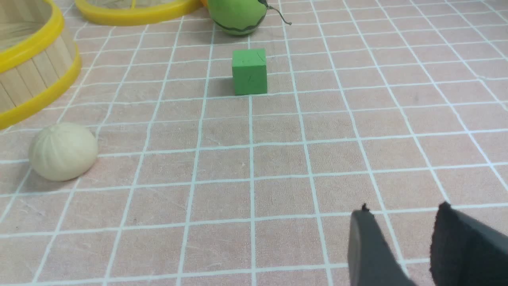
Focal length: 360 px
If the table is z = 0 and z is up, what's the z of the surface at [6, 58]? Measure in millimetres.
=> approx. 62mm
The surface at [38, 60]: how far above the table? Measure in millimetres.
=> approx. 46mm
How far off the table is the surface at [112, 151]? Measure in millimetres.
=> approx. 0mm
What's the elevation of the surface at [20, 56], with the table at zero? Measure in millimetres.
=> approx. 58mm
